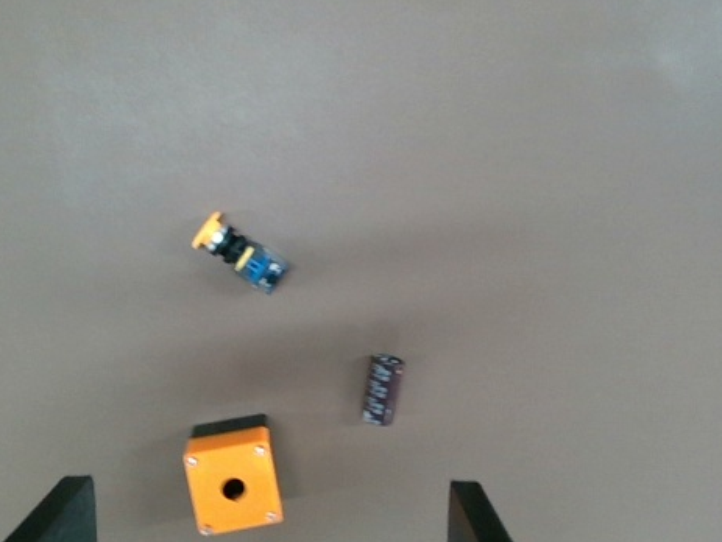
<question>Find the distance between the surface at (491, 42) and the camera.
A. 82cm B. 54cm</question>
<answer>B</answer>
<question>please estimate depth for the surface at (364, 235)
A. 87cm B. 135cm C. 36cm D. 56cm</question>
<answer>D</answer>
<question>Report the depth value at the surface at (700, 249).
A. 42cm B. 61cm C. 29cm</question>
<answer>B</answer>
